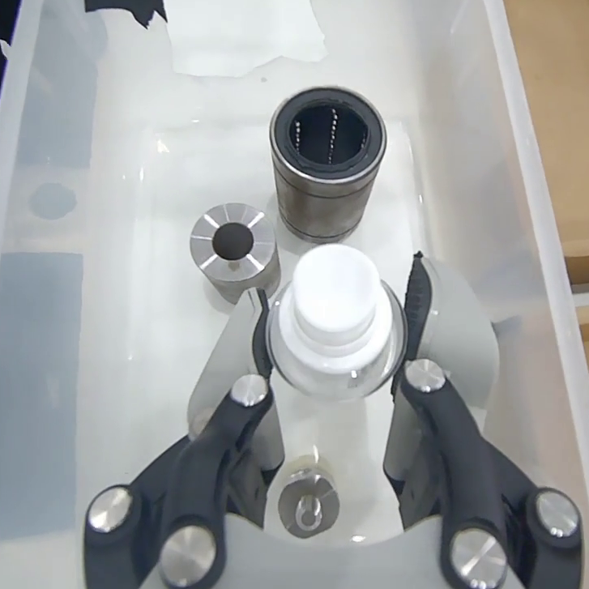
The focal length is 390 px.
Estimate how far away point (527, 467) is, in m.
0.145
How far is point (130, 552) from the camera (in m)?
0.062
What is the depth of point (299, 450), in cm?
20.1
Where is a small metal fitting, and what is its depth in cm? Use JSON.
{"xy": [306, 503], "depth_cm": 15.0}
